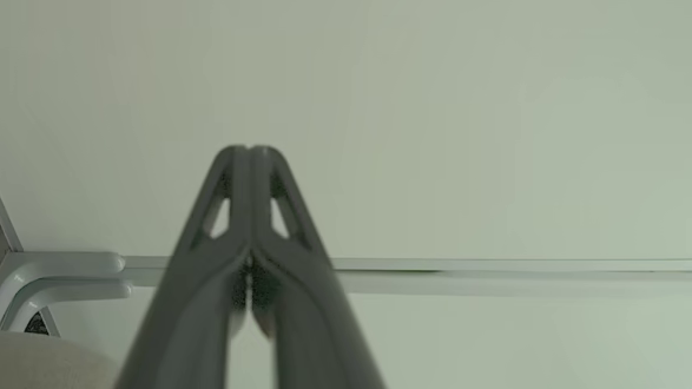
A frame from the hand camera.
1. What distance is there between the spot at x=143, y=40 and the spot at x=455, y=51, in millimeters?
About 362 millimeters, straight-line.
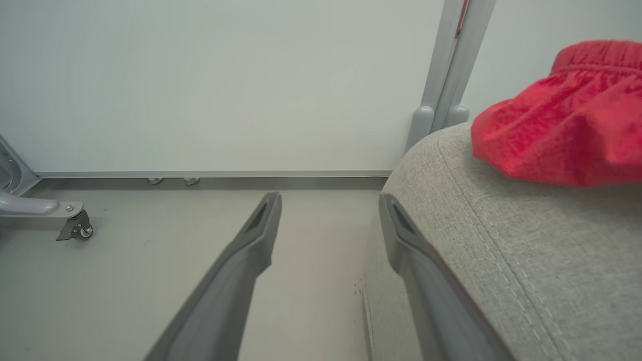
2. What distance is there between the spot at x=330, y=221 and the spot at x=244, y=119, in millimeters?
About 285 millimeters, straight-line.
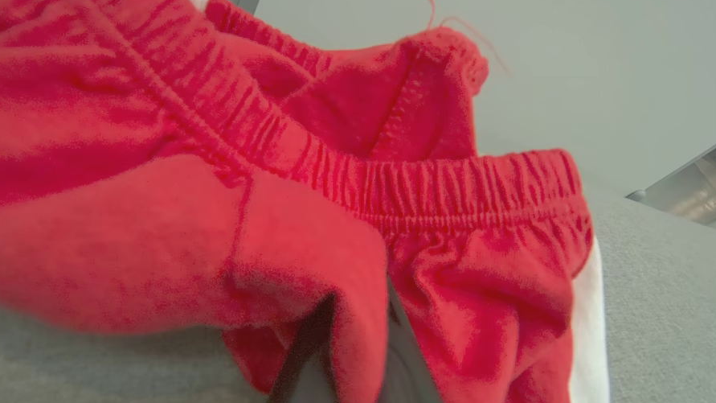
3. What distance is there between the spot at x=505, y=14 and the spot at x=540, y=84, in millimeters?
About 131 millimeters, straight-line.
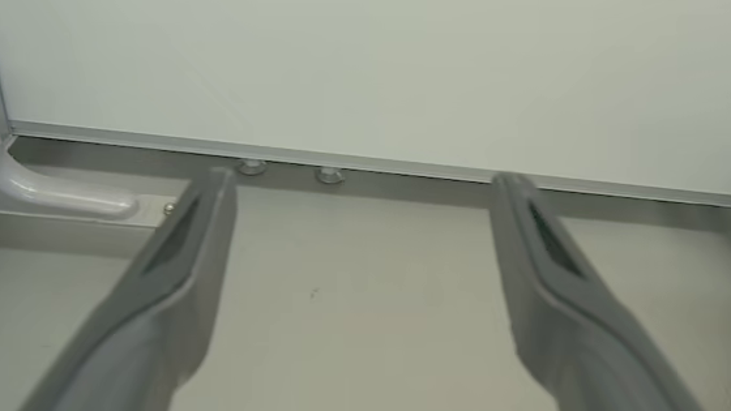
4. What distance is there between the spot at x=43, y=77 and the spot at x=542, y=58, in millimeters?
About 576 millimeters, straight-line.
